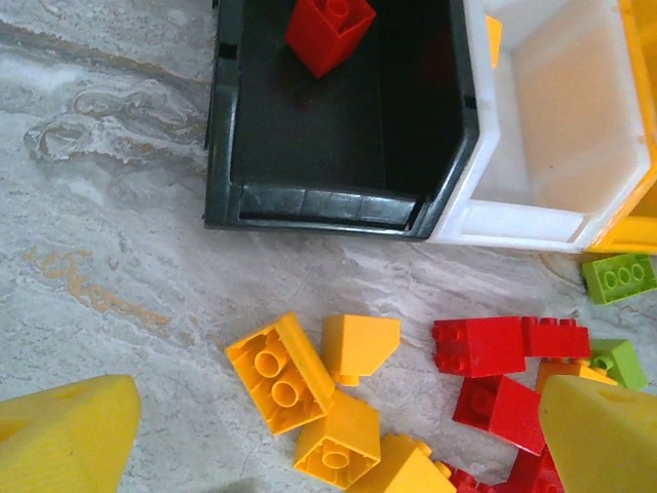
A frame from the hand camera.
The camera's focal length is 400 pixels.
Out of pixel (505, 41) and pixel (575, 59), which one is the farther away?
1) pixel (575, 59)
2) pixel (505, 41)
2

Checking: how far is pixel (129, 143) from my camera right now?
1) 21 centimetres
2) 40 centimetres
1

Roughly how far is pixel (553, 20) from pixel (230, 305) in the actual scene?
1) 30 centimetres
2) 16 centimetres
1

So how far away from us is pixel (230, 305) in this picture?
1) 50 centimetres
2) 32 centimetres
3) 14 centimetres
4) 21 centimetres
4

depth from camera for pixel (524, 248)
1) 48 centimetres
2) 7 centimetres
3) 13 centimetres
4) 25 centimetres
4

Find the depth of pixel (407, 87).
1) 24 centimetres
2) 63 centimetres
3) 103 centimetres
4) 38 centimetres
1

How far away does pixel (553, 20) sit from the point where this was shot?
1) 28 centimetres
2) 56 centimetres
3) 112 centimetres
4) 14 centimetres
1

